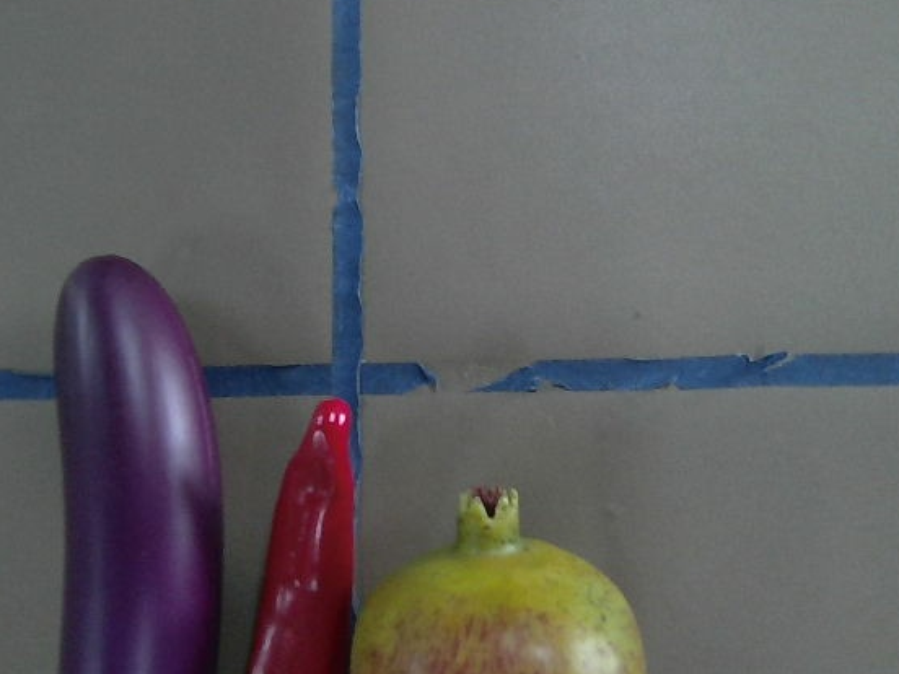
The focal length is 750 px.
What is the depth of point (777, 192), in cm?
25.0
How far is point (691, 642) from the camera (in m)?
0.227
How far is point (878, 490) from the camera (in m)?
0.231
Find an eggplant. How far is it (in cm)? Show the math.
Position in the image: (137, 424)
Edges: (63, 481), (220, 479)
Size in the image = sqrt((220 - 63)^2 + (481 - 479)^2) = 157 px
Real size: about 4.3 cm
Distance from the camera = focal length * real size / size in the image = 750 * 4.3 / 157 = 20.5 cm
